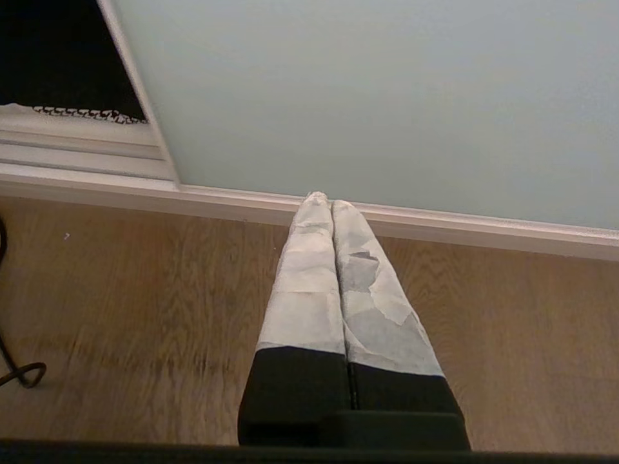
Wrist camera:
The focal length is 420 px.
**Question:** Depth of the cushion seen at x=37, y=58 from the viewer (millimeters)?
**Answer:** 738 mm.

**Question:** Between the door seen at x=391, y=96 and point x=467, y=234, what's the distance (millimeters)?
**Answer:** 404 mm.

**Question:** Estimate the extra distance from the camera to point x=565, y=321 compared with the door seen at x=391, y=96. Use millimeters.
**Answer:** 279 mm.

